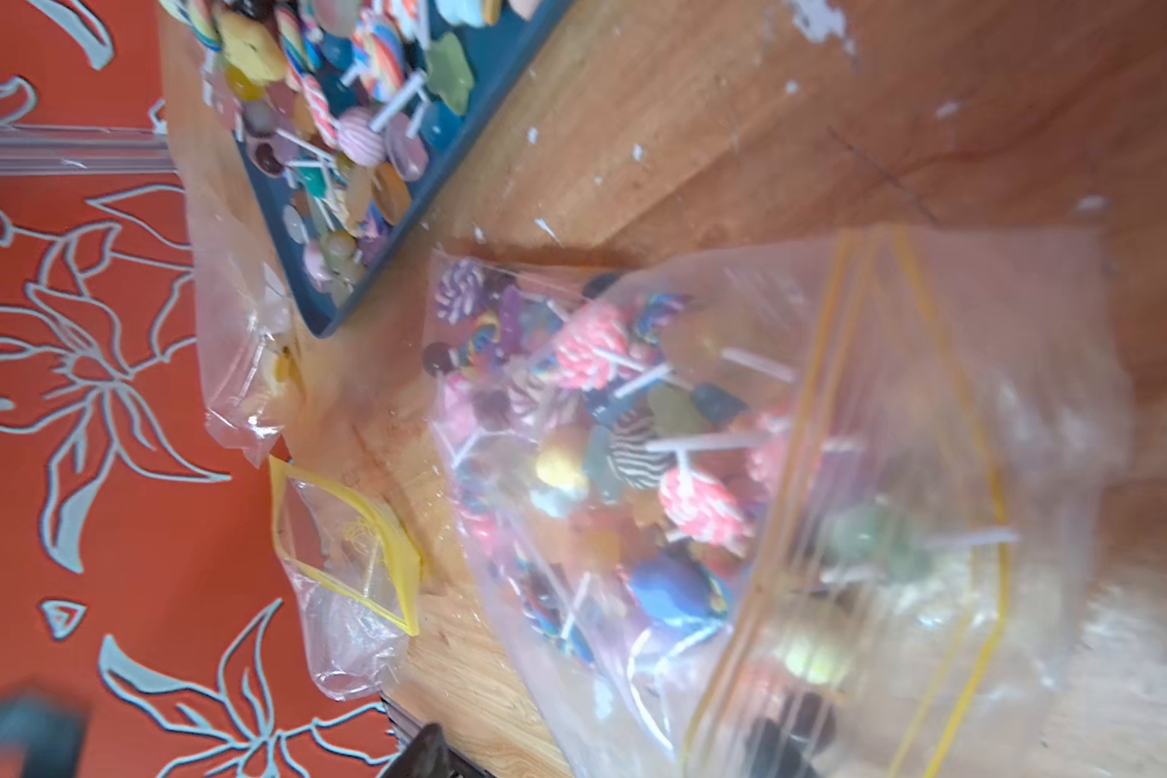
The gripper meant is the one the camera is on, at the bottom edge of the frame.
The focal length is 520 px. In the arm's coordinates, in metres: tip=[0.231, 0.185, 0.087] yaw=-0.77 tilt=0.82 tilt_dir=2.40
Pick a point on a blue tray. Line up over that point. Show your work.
Blue tray: at (500, 46)
Where the gripper would land: (812, 557)
Error right in the picture ~ -0.125 m
Error up in the picture ~ 0.119 m
Picture right, in the arm's axes = (cos(yaw), sin(yaw)) = (cos(-0.77), sin(-0.77)) = (0.718, -0.696)
Picture up, in the arm's axes = (-sin(yaw), cos(yaw)) = (0.696, 0.718)
Move = error right * picture right + error up * picture up = -0.125 * (0.718, -0.696) + 0.119 * (0.696, 0.718) = (-0.007, 0.172) m
Goal = tip + move = (0.231, 0.185) + (-0.007, 0.172) = (0.224, 0.357) m
Length of the move = sqrt((-0.007)**2 + 0.172**2) = 0.172 m
Lined up already (within 0.02 m)? 0.172 >= 0.02, so no
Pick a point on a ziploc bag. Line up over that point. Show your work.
Ziploc bag: at (345, 550)
Where the gripper would land: (812, 557)
Error right in the picture ~ -0.304 m
Error up in the picture ~ -0.147 m
Picture right, in the arm's axes = (cos(yaw), sin(yaw)) = (cos(-0.77), sin(-0.77)) = (0.718, -0.696)
Picture up, in the arm's axes = (-sin(yaw), cos(yaw)) = (0.696, 0.718)
Move = error right * picture right + error up * picture up = -0.304 * (0.718, -0.696) + (-0.147) * (0.696, 0.718) = (-0.321, 0.106) m
Goal = tip + move = (0.231, 0.185) + (-0.321, 0.106) = (-0.090, 0.291) m
Length of the move = sqrt((-0.321)**2 + 0.106**2) = 0.338 m
Lined up already (within 0.02 m)? 0.338 >= 0.02, so no
